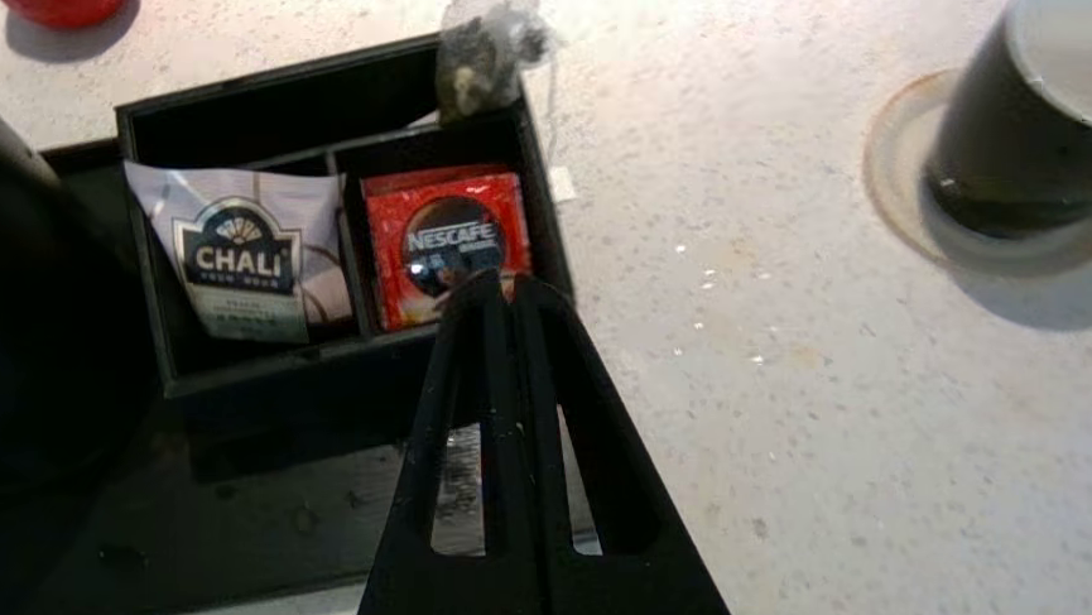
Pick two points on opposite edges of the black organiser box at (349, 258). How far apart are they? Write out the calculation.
True span ≈ 16.3 cm
Opposite edges: (305, 64), (391, 442)
Apparent span = √((391 - 305)² + (442 - 64)²) = 388 px
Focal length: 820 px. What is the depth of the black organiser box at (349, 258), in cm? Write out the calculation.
Depth = focal length × true span / apparent span = 820 × 16.3 / 388 = 34.4 cm
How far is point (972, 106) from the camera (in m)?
0.34
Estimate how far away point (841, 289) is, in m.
0.38
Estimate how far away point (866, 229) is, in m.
0.39
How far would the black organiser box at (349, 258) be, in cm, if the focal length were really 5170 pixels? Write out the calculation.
Depth = focal length × true span / apparent span = 5170 × 16.3 / 388 = 217.2 cm
